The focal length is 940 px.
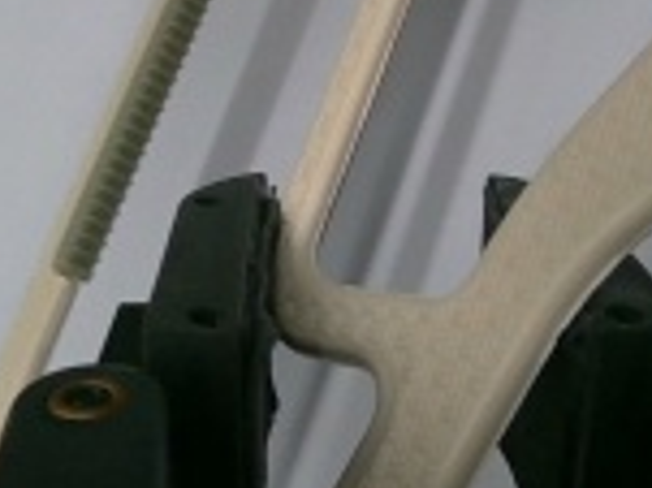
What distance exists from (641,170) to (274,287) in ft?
0.133

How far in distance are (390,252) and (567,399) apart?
3.07 inches

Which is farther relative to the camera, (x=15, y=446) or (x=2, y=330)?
(x=2, y=330)

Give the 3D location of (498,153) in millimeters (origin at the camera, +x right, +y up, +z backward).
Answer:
(28, 15, -155)

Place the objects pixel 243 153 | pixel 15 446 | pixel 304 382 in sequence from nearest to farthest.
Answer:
pixel 15 446, pixel 304 382, pixel 243 153

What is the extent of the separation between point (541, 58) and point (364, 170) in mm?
36

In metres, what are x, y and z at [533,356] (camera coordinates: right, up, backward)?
(0.018, -0.010, -0.080)

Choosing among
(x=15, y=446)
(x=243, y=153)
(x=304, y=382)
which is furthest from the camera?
(x=243, y=153)

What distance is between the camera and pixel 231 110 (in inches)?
7.46

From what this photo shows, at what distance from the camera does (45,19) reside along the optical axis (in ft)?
0.766

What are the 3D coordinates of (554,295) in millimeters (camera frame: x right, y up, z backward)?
(19, -4, -79)

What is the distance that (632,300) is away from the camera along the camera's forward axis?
0.081 meters

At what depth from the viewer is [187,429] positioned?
3.20 inches

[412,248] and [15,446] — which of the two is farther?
[412,248]

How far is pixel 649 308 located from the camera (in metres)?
0.080

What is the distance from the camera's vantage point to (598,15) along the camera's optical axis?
0.155 m

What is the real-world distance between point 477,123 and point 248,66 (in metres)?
0.055

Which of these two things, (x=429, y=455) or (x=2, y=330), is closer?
(x=429, y=455)

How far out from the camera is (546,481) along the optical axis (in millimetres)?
87

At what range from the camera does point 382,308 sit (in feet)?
0.295

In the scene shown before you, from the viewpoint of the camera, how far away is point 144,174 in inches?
7.68

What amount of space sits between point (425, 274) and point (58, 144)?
10.1 centimetres

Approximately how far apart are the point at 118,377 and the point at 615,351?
1.61 inches
